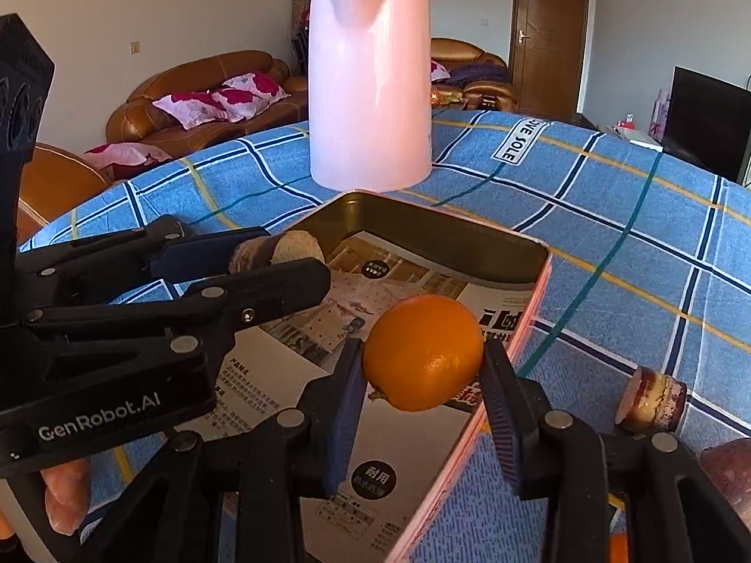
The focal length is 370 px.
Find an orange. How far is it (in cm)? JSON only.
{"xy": [424, 351], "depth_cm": 10.0}
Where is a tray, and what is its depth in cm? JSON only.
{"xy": [527, 254], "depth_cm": 21.3}
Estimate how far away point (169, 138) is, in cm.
160.0
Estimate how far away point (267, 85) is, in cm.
254.5
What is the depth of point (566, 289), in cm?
24.0
